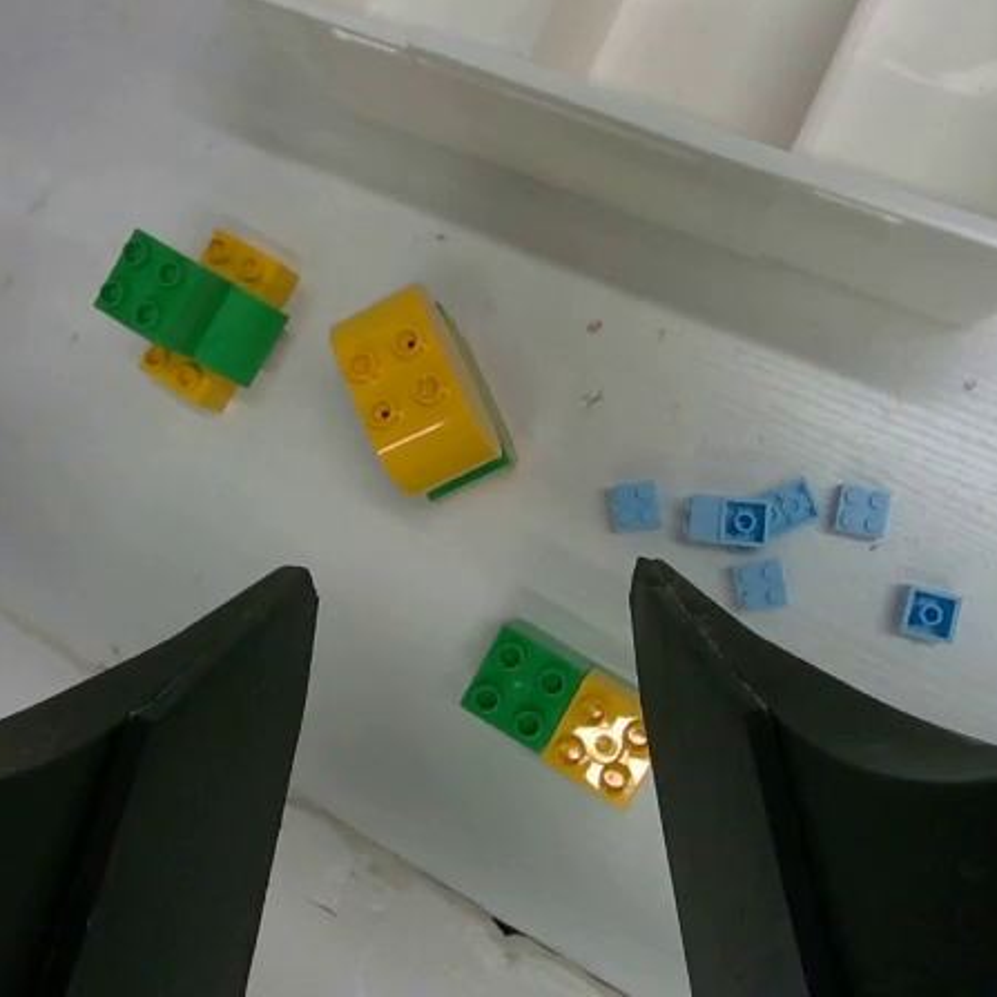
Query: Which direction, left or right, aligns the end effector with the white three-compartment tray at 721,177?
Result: right
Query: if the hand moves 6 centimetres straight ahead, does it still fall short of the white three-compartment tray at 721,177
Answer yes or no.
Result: yes
